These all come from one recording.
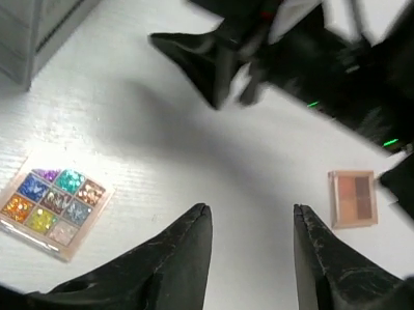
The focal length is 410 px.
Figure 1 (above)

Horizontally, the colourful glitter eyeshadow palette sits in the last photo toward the left.
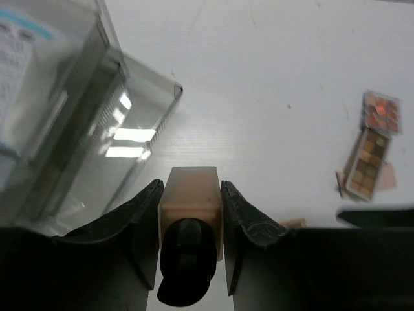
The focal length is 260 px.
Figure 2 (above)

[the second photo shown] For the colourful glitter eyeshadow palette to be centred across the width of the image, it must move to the left.
